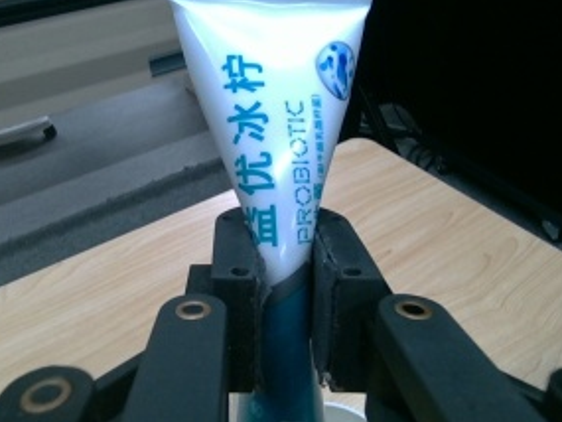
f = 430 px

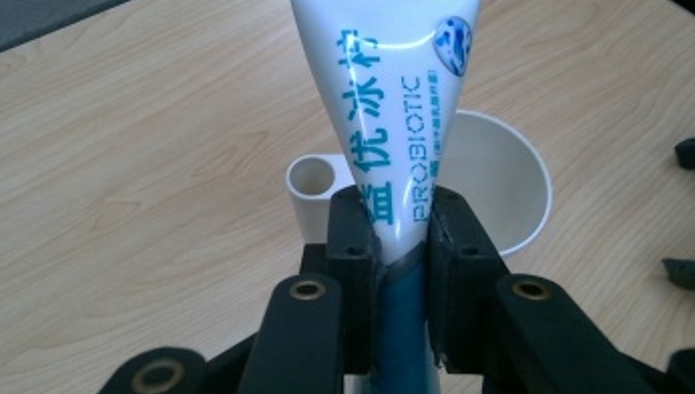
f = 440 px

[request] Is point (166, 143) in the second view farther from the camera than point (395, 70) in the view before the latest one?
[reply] No.
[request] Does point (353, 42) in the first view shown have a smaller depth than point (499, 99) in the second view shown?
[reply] Yes.
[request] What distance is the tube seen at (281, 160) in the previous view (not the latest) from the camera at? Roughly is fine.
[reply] 0.09 meters.
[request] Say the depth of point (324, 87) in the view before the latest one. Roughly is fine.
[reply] 0.09 meters.
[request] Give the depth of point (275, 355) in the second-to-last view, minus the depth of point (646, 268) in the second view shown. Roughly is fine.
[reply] -0.19 meters.
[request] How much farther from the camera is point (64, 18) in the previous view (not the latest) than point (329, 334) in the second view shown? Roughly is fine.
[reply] 1.10 meters.
